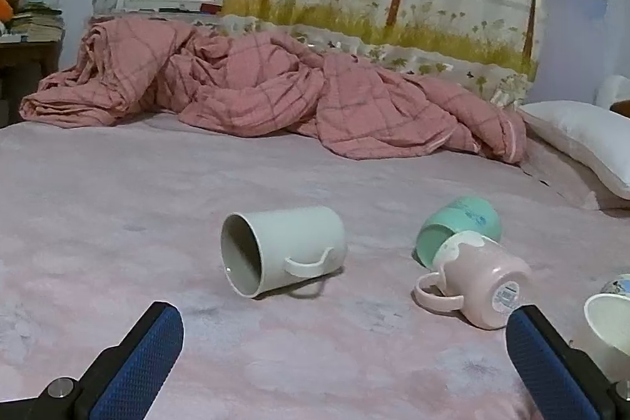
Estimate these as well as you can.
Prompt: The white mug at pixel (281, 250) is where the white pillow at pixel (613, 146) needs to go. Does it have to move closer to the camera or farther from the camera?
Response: closer

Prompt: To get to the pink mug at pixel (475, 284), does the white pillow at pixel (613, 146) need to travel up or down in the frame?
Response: down

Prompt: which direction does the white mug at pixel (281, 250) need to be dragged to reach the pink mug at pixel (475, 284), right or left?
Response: right

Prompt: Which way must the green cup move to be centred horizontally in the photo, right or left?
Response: left

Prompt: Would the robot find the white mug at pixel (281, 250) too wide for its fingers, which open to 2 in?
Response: yes

